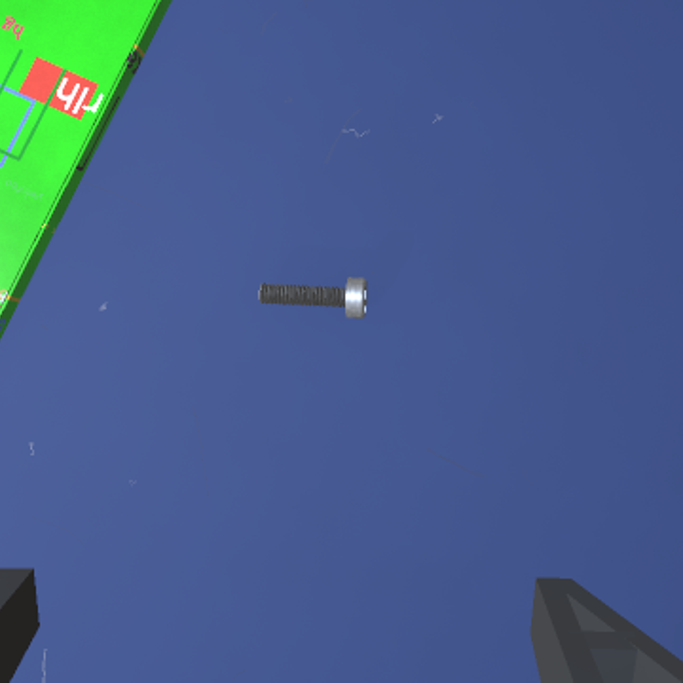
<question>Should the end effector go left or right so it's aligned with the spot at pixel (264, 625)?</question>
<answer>Left</answer>
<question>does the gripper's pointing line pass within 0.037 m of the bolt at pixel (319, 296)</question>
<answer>Yes</answer>
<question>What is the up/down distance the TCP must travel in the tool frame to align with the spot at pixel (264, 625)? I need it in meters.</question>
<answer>0.13 m down</answer>
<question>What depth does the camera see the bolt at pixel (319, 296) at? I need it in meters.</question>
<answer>0.32 m</answer>
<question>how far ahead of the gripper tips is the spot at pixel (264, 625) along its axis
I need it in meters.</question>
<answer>0.17 m</answer>
